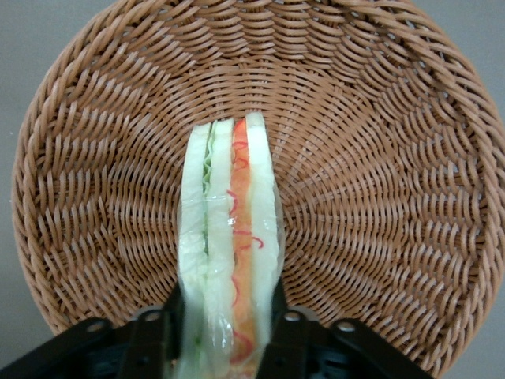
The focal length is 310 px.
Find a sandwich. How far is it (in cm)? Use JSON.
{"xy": [229, 260], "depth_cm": 13.8}
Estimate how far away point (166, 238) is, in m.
0.226
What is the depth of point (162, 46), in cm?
18.3
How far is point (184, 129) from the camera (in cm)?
21.0
